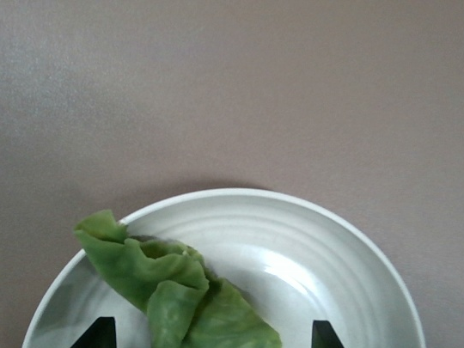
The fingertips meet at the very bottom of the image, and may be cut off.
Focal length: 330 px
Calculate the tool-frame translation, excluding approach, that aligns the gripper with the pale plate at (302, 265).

right: 46mm, up: 32mm

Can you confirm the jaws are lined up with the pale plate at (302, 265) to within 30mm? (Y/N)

N

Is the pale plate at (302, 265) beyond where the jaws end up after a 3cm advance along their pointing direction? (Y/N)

N

